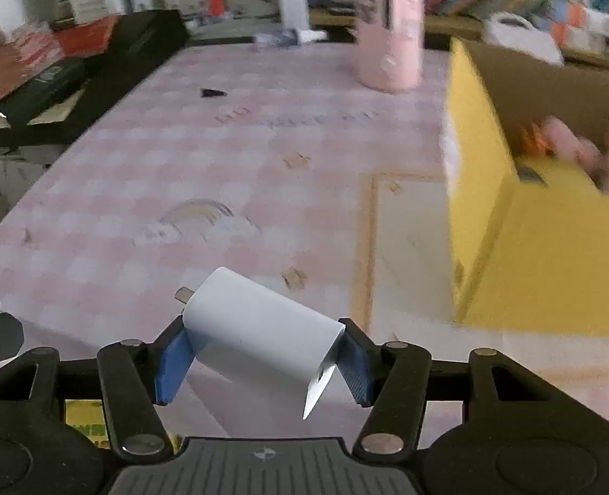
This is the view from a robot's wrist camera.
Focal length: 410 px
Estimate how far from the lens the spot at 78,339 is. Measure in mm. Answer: around 258 mm
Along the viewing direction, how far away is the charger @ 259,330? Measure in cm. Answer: around 11.4 cm
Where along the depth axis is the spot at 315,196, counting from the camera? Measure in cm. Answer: around 35.3 cm
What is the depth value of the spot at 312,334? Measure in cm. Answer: around 11.4 cm
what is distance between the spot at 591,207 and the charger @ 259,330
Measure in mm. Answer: around 168 mm
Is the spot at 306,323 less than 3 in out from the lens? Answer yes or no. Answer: no
